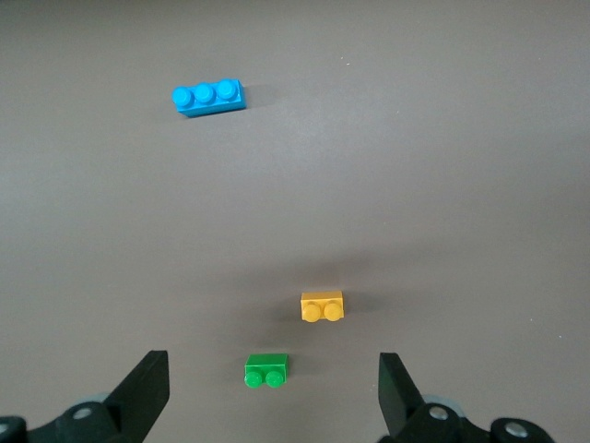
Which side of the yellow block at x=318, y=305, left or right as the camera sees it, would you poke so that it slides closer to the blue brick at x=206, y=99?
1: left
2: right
2
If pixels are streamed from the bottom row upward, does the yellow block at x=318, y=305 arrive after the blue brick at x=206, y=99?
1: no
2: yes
1
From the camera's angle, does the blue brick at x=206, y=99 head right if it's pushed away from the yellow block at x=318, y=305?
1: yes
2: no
2
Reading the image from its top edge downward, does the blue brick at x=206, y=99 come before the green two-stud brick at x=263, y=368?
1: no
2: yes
2
